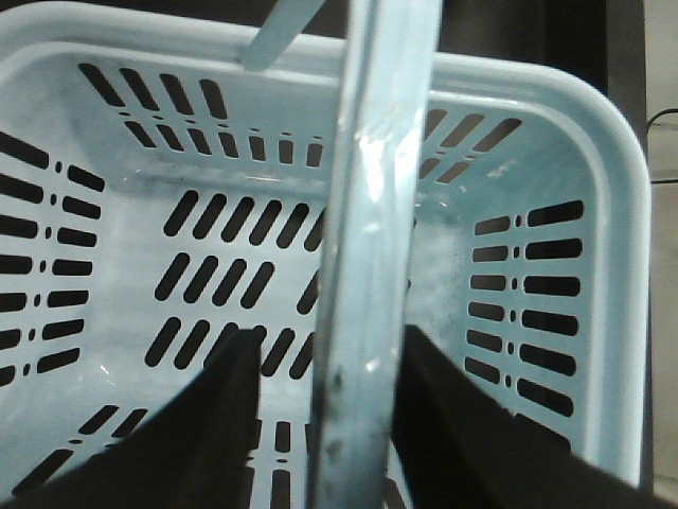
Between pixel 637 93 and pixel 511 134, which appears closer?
pixel 511 134

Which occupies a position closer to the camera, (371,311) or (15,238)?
(371,311)

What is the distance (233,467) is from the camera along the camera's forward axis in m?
0.088

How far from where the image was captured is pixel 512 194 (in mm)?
281

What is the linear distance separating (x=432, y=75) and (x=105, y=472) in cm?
16.2

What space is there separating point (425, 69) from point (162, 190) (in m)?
0.281

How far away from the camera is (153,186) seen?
339 mm

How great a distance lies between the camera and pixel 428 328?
33.7 centimetres

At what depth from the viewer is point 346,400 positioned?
8.7cm

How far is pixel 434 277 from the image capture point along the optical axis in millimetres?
343

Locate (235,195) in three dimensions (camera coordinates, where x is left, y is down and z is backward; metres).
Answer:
(0.057, -0.024, -0.344)

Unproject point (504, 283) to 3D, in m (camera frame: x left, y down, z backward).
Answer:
(-0.100, 0.028, -0.290)

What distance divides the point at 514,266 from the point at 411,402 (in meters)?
0.205

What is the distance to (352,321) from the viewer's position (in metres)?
0.085

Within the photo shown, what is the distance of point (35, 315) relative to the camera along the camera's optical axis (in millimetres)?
261

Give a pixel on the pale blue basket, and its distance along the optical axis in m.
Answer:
[593, 139], 0.212 m

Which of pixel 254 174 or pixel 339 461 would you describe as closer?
pixel 339 461

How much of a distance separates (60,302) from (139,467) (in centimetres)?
25.0
